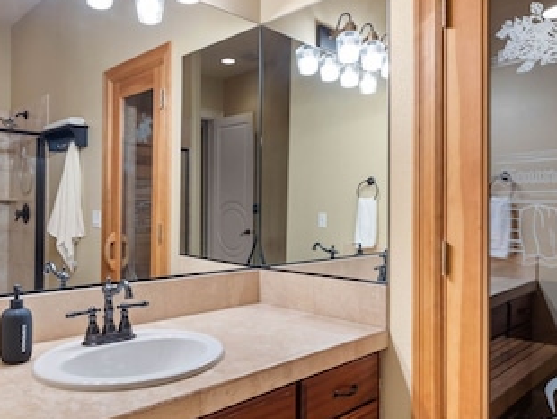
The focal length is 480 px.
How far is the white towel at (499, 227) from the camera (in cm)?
146.2
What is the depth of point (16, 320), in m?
1.290
